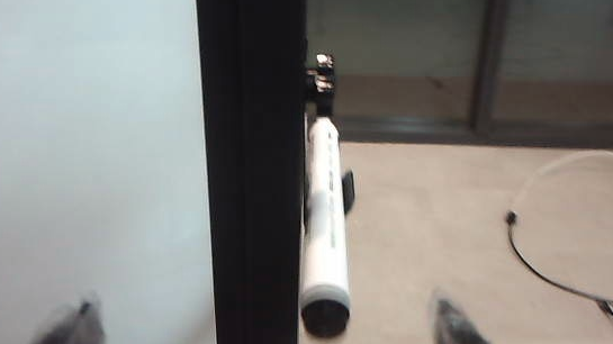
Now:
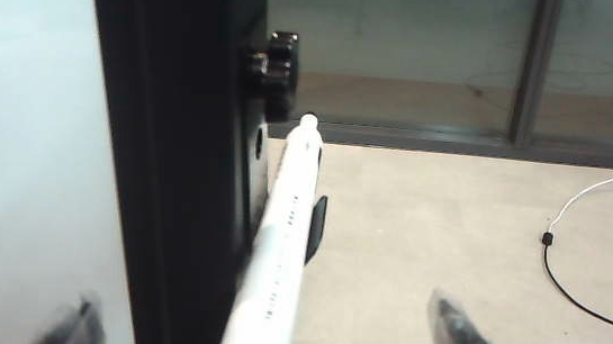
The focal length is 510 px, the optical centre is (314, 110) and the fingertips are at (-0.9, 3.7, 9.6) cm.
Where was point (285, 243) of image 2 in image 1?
[332, 203]
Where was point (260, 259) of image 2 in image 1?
[319, 212]
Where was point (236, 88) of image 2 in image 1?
[303, 96]
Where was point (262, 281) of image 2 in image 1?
[324, 226]
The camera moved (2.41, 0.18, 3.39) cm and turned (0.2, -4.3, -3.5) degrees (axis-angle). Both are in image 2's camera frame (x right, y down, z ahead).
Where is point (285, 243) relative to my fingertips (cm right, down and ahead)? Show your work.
Same point in image 1: (332, 203)
Lens distortion: small
Corrected for the turn = (332, 203) rotated by (-0.2, 4.3, 3.5) degrees = (365, 207)
Shift in x = 365 - 285 = 80 px
Pixels from centre = 365 - 314 = 51 px
Depth = (focal length * move right - pixels from centre * move ahead) / shift = (510 * 2.41 - 51 * 3.39) / 80 = (1229.1 - 172.89) / 80 = 1056.21 / 80 = 13.2 cm
Right of the camera = (x - centre x) * depth / focal length = (285 - 314) * 13.2 / 510 = -0.8 cm
Down from the camera = (y - centre y) * depth / focal length = (243 - 110) * 13.2 / 510 = 3.4 cm
Offset = (right, down, depth) - fingertips = (-0.8, 3.4, 13.2) - (-0.9, 3.7, 9.6) = (0.1, -0.3, 3.6) cm
Would the fingertips close on that exact spot? no
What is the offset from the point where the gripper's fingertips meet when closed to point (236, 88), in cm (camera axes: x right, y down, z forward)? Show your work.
Same point in image 1: (303, 96)
Lens distortion: small
Corrected for the turn = (303, 96) rotated by (-0.2, 4.3, 3.5) degrees = (342, 98)
Shift in x = 342 - 236 = 106 px
Pixels from centre = 342 - 314 = 28 px
Depth = (focal length * move right - pixels from centre * move ahead) / shift = (510 * 2.41 - 28 * 3.39) / 106 = (1229.1 - 94.92) / 106 = 1134.18 / 106 = 10.7 cm
Right of the camera = (x - centre x) * depth / focal length = (236 - 314) * 10.7 / 510 = -1.6 cm
Down from the camera = (y - centre y) * depth / focal length = (88 - 110) * 10.7 / 510 = -0.5 cm
Offset = (right, down, depth) - fingertips = (-1.6, -0.5, 10.7) - (-0.9, 3.7, 9.6) = (-0.7, -4.2, 1.1) cm
Would the fingertips close on that exact spot? no
